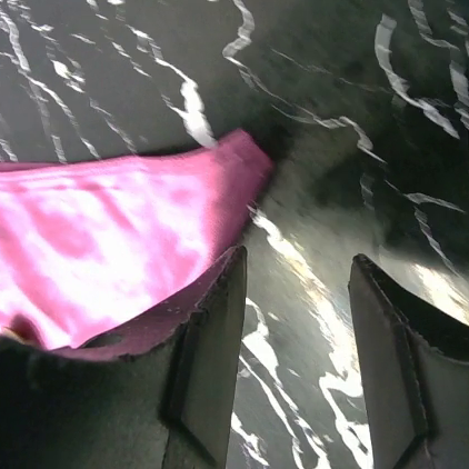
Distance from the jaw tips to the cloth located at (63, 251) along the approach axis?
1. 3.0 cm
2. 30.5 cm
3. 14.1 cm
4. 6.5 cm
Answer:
4. 6.5 cm
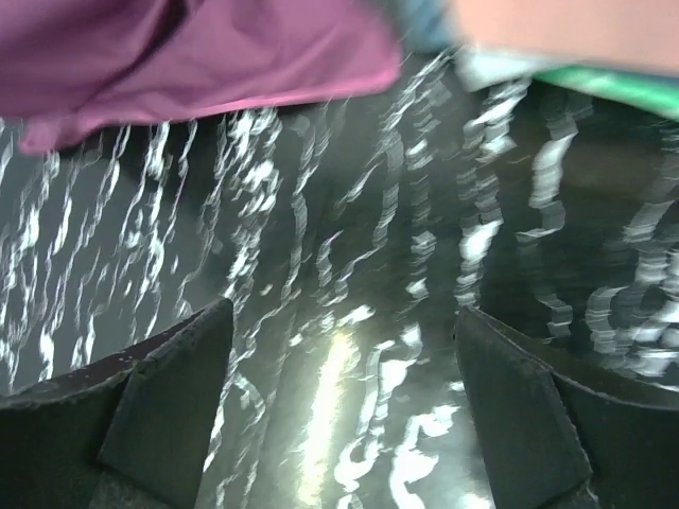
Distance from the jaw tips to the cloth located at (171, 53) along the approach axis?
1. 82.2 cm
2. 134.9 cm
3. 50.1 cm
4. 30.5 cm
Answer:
4. 30.5 cm
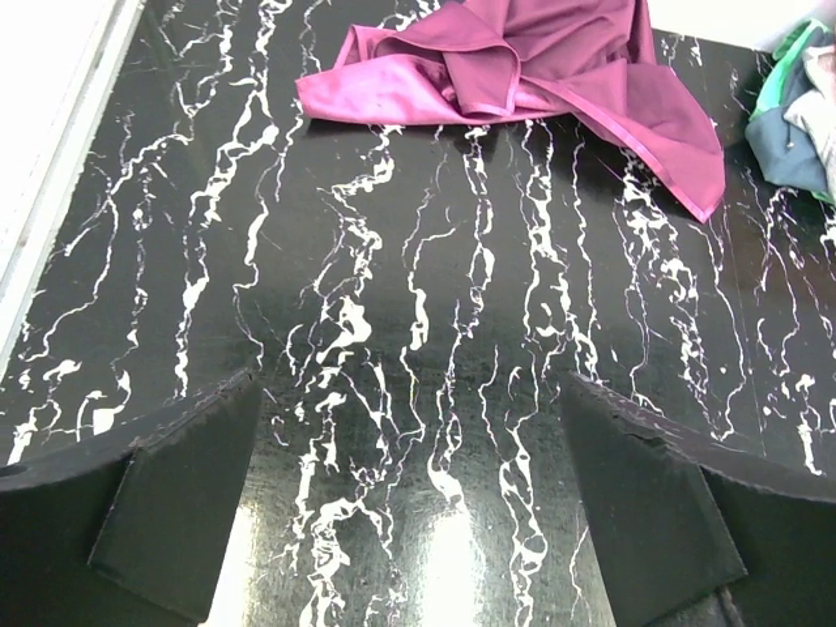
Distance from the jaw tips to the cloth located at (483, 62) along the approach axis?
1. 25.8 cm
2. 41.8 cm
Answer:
2. 41.8 cm
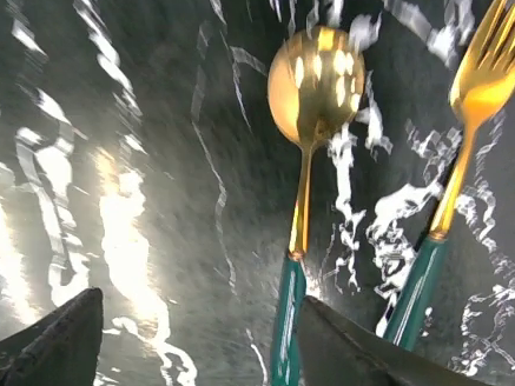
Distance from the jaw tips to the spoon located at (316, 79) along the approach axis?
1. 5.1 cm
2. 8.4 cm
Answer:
2. 8.4 cm
